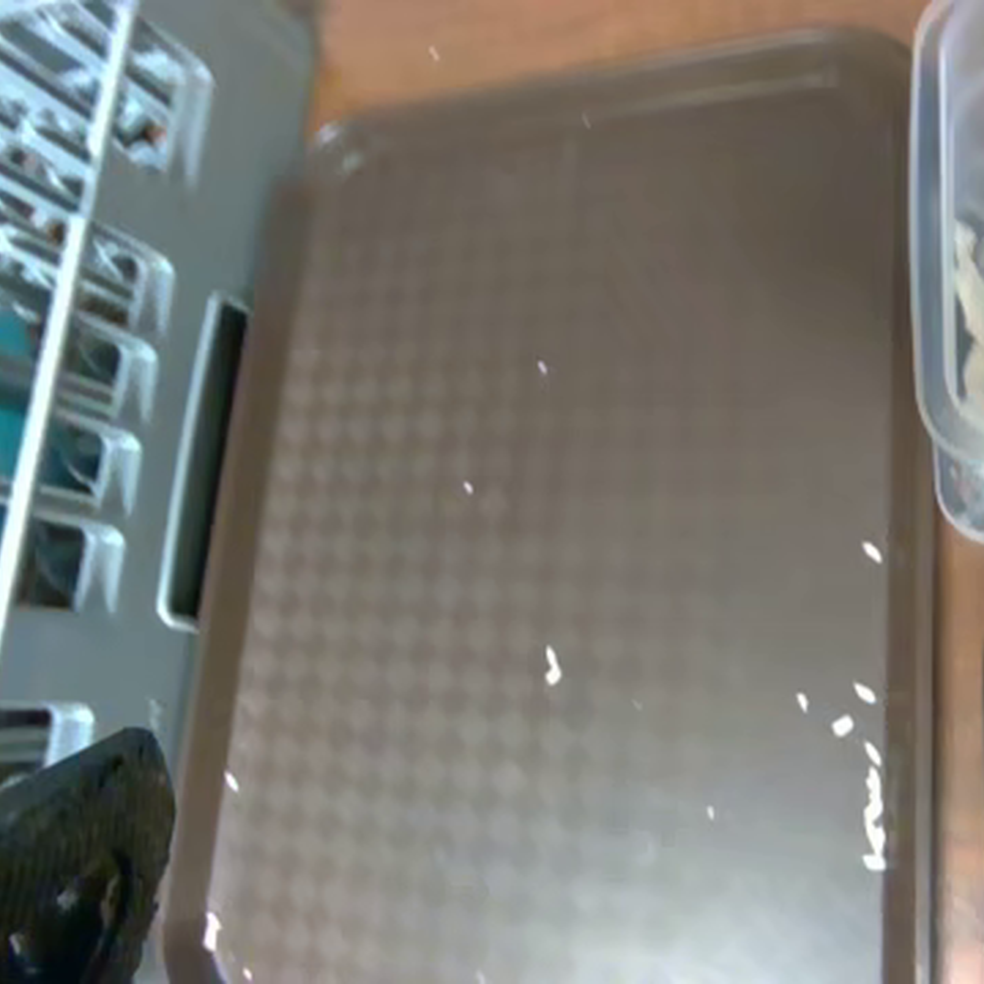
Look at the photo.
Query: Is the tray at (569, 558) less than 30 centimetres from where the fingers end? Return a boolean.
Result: True
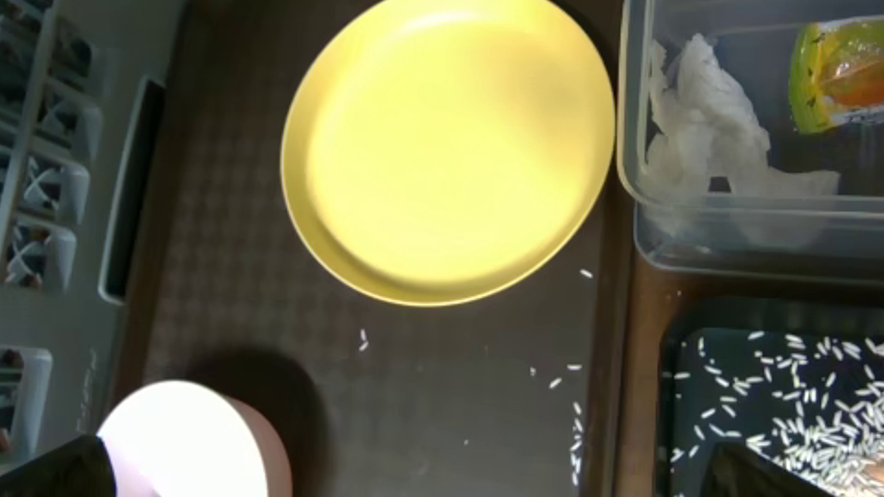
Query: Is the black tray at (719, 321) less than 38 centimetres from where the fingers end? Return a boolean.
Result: True
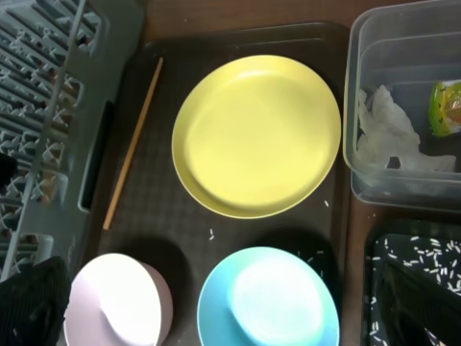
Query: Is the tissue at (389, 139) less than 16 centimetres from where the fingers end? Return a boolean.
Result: False
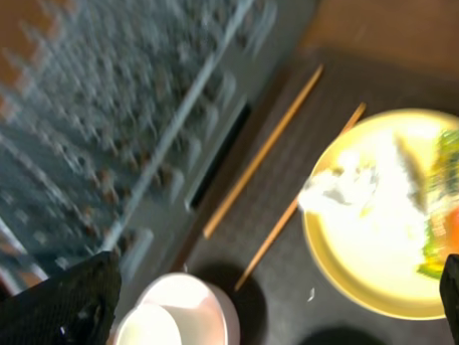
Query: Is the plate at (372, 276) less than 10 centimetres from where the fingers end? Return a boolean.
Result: False
